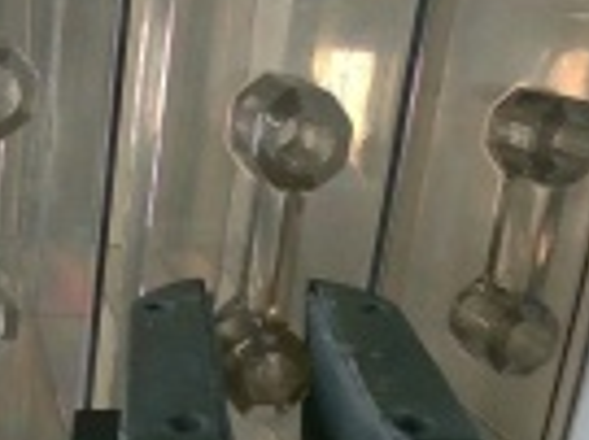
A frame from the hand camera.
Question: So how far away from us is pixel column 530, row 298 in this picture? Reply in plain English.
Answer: Somewhere near 4 inches.

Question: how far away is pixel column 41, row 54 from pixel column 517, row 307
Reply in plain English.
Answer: Best guess: 2 inches.

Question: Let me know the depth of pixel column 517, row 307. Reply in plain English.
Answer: Maybe 4 inches.

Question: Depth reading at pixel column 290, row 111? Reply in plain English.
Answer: Depth: 4 inches.

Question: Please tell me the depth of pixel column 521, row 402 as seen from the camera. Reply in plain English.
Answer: Close to 5 inches.

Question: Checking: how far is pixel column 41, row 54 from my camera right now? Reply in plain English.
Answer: 3 inches.

